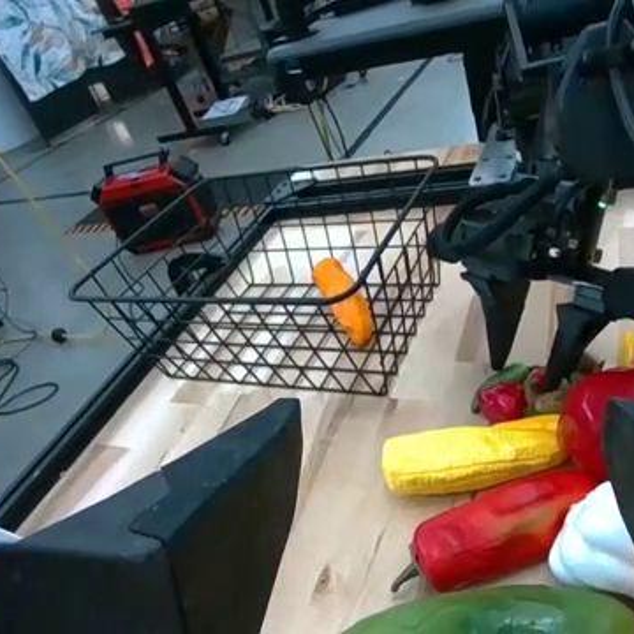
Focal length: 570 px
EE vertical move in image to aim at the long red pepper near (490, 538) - down
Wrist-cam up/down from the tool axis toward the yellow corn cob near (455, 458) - down
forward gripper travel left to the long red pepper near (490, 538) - 16.0 centimetres
